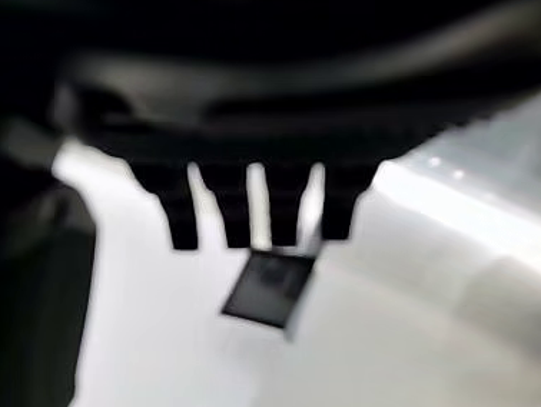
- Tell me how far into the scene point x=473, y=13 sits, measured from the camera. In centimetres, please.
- About 5.3 cm.
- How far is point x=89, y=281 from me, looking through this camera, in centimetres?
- Approximately 7.8 cm.
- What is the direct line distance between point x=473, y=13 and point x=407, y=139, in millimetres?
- I'd say 24 mm.
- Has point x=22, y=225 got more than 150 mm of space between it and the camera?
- No.
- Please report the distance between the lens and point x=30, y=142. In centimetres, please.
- Close to 6.8 cm.
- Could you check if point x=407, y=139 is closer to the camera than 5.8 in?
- Yes.
